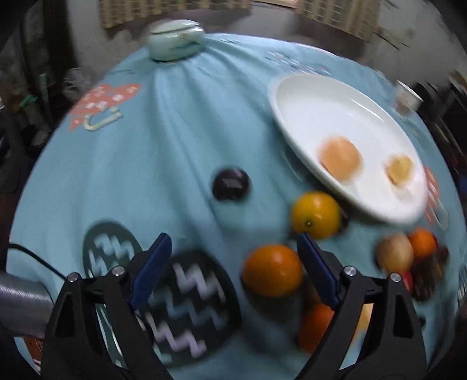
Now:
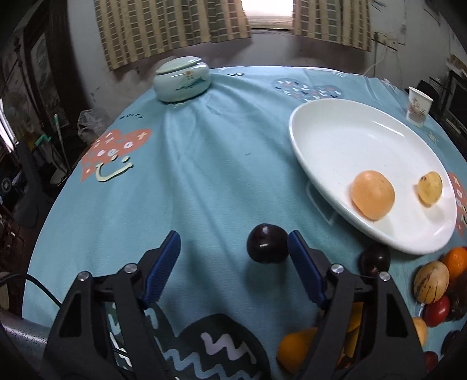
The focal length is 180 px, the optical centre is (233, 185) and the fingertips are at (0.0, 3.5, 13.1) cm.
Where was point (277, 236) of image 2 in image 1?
[243, 180]
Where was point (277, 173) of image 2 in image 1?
[256, 130]
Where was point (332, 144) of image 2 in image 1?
[311, 114]
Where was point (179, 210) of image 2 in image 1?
[164, 155]
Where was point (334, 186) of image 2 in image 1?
[307, 148]
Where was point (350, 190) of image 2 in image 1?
[321, 152]
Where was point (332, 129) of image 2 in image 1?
[313, 101]
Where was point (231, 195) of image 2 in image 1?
[212, 145]
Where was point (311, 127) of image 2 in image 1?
[294, 96]
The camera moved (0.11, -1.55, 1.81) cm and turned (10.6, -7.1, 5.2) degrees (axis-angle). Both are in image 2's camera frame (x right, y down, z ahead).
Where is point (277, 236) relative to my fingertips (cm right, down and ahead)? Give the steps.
Match in image 1: (243, 180)
Lens distortion: too large to triangulate
Estimated depth: about 11.8 cm
Right of the camera: about 3.1 cm
Down from the camera: about 3.6 cm
From the fingertips = (right, down, depth) - fingertips = (3.1, 3.6, 11.8) - (0.0, 3.5, 13.1) = (3.1, 0.1, -1.3) cm
Between the fingers? maybe
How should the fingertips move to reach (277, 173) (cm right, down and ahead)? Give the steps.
Match in image 1: (256, 130)
Lens distortion: too large to triangulate
Estimated depth: about 18.3 cm
Right of the camera = (x - centre x) * depth / focal length = (277 - 233) * 18.3 / 180 = 4.5 cm
Down from the camera = (y - centre y) * depth / focal length = (173 - 185) * 18.3 / 180 = -1.2 cm
From the fingertips = (right, down, depth) - fingertips = (4.5, -1.2, 18.3) - (0.0, 3.5, 13.1) = (4.5, -4.7, 5.2) cm
Between the fingers? no
